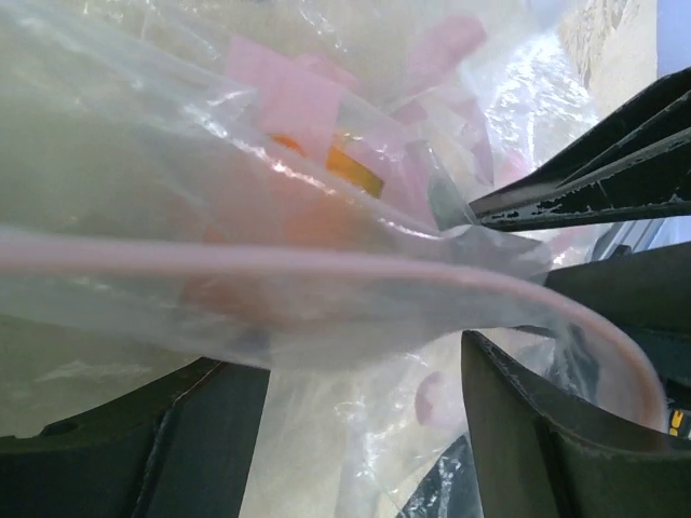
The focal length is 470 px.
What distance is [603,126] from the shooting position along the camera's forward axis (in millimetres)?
127

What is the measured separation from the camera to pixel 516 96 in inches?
10.70

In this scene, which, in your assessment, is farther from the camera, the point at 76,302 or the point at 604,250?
the point at 604,250

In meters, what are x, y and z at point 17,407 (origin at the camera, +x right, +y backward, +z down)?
(-0.087, -0.131, 0.040)

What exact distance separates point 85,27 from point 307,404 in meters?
0.151

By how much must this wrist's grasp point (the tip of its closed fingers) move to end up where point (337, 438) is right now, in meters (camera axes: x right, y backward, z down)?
(-0.010, -0.067, 0.058)

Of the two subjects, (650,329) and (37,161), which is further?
(37,161)

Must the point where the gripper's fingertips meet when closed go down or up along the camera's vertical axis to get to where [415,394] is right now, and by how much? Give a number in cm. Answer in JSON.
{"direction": "down", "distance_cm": 4.9}

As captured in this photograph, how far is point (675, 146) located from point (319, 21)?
13.3 centimetres

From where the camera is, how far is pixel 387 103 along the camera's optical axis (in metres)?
0.202

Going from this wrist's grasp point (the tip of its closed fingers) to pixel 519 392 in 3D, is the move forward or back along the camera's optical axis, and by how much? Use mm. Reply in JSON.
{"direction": "back", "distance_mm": 59}

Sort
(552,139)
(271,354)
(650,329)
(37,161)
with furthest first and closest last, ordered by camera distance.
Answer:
1. (552,139)
2. (271,354)
3. (37,161)
4. (650,329)

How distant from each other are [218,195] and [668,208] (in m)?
0.118

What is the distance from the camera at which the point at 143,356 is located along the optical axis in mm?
147

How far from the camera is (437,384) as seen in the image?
0.264 meters

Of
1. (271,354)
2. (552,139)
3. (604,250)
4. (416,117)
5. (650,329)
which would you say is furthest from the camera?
(604,250)

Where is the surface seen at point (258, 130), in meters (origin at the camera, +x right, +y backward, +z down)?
(-0.027, -0.153, -0.041)

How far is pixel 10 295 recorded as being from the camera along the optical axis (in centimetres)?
12.2

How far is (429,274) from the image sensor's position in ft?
0.415

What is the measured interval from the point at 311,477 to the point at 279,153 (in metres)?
0.142

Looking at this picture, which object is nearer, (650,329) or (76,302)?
(650,329)

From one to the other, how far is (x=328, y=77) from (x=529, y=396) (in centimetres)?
14.0

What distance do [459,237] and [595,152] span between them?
0.151 ft

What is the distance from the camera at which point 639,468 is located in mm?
42

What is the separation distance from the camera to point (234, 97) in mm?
150

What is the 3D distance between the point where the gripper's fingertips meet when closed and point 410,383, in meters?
0.110

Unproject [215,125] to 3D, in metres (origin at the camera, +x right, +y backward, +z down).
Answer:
(-0.039, -0.144, -0.040)
